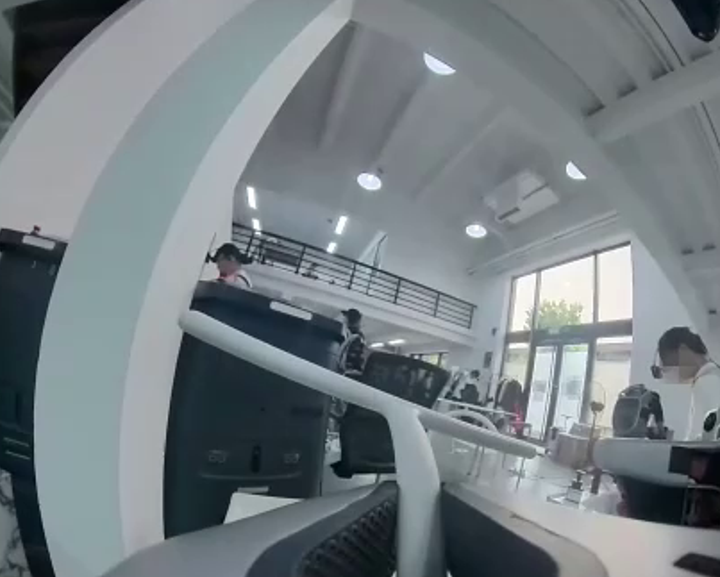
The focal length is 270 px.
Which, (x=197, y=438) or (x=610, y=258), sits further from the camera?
(x=610, y=258)

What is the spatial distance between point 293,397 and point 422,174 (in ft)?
19.331

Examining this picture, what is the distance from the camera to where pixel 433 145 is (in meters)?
5.074

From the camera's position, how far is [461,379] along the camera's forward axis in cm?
550.6

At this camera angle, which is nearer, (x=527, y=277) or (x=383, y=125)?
(x=383, y=125)

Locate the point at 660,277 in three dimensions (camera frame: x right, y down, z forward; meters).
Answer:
(4.932, -0.499, 2.912)

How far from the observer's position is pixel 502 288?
6.575m

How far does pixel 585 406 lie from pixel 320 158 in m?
7.420

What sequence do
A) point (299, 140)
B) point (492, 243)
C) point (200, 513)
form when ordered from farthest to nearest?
point (492, 243) > point (299, 140) > point (200, 513)

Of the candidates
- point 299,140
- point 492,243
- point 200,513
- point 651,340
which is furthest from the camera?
point 492,243

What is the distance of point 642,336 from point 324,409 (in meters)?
5.119

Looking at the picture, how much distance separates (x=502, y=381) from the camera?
5.212 m

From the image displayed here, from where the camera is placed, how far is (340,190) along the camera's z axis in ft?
20.806

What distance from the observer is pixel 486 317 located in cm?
657.9

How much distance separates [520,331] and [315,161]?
20.211ft

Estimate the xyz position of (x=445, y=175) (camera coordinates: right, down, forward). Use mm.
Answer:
(1730, -2461, 5532)

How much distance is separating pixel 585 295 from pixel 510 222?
2.406 metres

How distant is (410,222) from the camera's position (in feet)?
22.138

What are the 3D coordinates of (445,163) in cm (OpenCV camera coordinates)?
(164.7, -262.3, 527.8)

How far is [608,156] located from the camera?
117.4 centimetres

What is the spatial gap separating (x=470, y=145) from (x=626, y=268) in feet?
12.442

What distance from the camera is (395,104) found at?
464.0 cm

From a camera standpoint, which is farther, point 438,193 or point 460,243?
point 460,243
